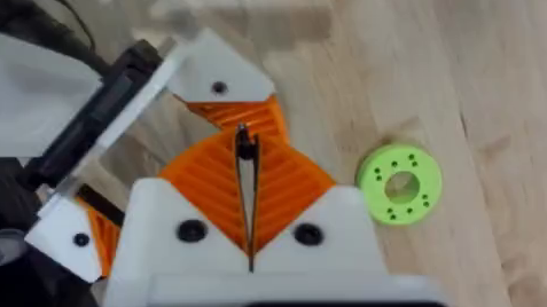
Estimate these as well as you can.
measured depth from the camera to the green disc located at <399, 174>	455 mm
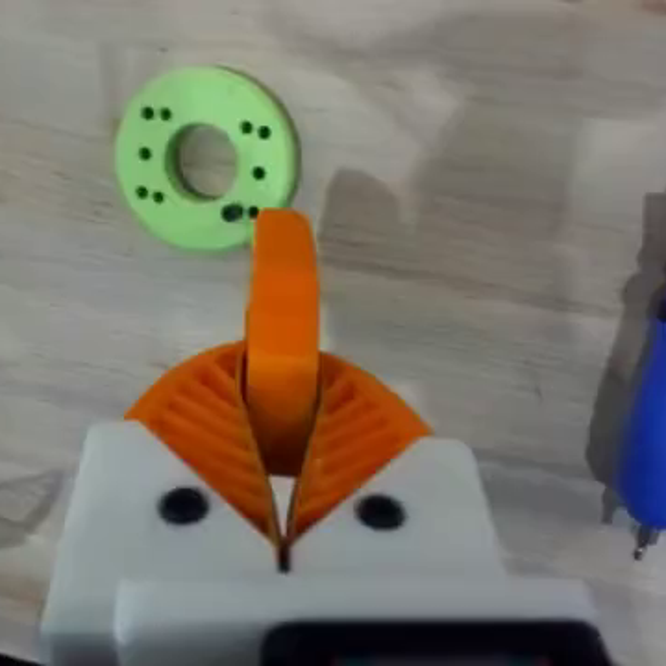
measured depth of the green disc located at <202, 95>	318 mm
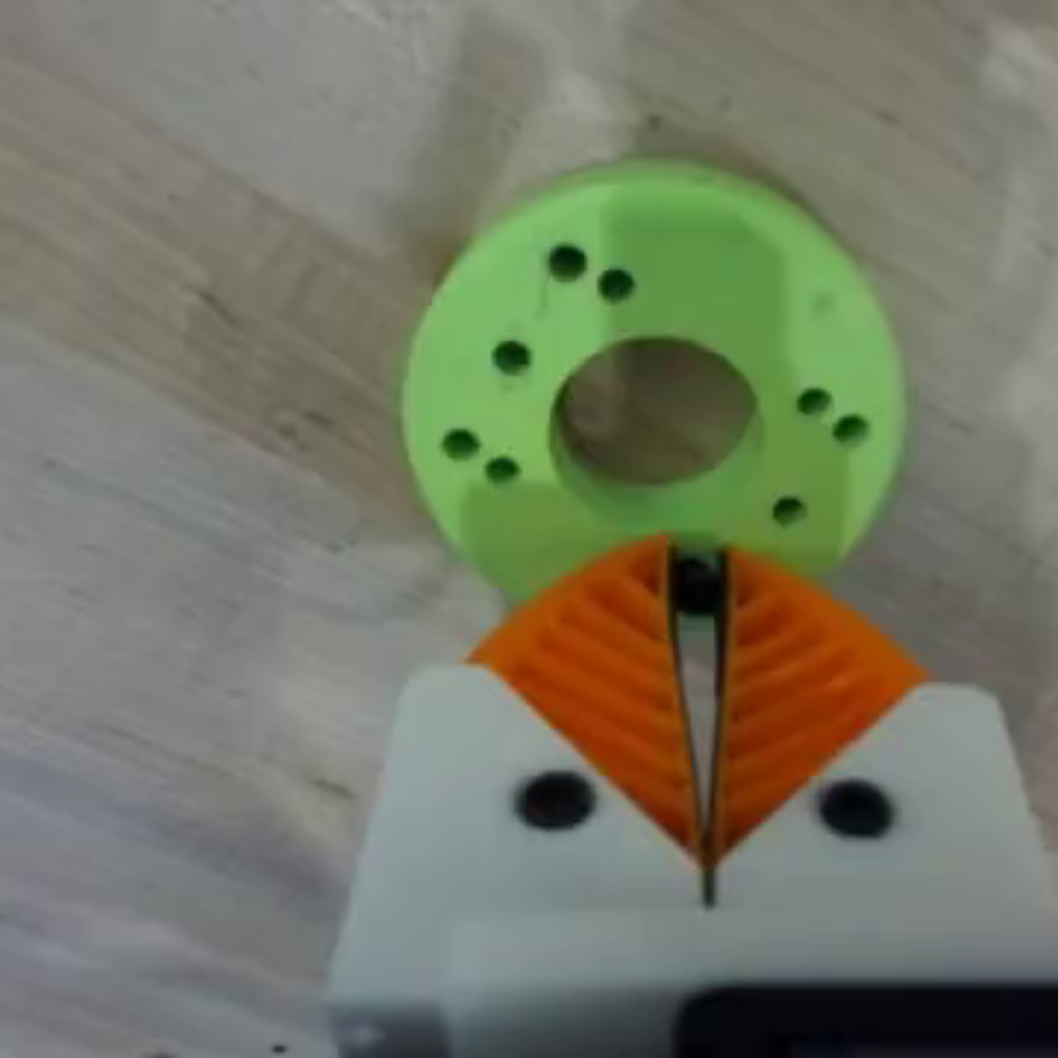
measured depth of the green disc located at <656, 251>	174 mm
